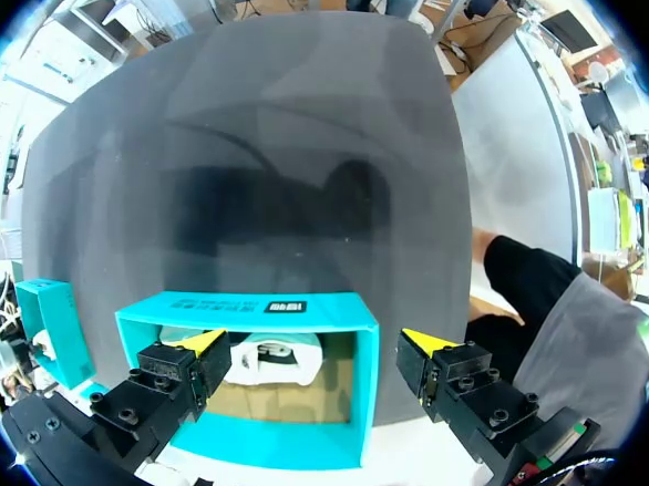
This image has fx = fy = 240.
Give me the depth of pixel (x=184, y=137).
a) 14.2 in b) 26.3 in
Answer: a
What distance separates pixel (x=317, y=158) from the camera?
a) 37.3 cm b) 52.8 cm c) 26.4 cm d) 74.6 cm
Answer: a
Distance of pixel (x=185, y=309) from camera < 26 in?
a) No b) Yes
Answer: b
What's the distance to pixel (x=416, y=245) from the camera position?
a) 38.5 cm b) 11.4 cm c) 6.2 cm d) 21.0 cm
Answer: a
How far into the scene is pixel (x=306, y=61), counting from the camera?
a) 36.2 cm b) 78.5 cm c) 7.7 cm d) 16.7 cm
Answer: a
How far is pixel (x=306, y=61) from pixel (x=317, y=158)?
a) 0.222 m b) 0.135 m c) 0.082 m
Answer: a
